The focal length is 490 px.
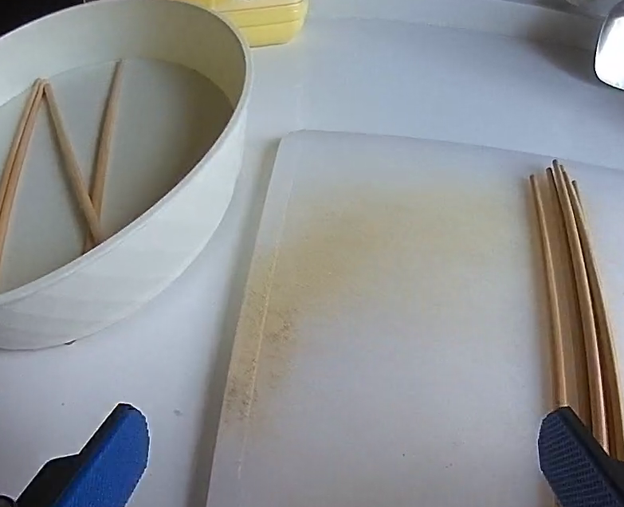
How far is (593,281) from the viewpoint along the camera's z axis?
0.816 feet

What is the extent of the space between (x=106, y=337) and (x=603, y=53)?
0.47 m

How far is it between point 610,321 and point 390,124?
0.21m

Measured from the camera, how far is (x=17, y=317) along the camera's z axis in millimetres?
193

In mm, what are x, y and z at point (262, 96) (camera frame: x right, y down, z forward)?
(-40, -125, 374)

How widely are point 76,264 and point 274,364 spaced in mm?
105

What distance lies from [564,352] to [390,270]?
105mm

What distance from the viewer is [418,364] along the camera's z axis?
0.23m

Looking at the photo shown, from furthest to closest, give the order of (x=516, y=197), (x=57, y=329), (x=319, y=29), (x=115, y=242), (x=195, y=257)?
(x=319, y=29)
(x=516, y=197)
(x=195, y=257)
(x=57, y=329)
(x=115, y=242)

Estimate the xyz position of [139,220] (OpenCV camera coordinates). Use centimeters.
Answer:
(-7.4, -1.5, 20.2)

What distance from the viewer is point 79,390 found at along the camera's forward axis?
239mm

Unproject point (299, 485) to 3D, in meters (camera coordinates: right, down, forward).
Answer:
(-0.007, 0.104, 0.202)

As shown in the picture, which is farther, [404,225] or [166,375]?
[404,225]

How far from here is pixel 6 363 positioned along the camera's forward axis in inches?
9.74

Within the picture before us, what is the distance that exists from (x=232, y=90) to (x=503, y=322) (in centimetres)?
23.0

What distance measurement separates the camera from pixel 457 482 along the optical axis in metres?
0.20

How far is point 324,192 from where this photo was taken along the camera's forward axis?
0.980 feet

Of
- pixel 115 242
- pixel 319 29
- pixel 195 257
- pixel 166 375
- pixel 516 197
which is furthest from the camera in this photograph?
pixel 319 29

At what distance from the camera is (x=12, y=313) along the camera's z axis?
7.46 inches

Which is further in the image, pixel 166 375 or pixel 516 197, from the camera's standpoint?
pixel 516 197

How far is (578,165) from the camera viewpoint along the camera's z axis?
31.4 cm

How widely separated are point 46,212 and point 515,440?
0.985 ft

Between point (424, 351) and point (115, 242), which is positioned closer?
point (115, 242)
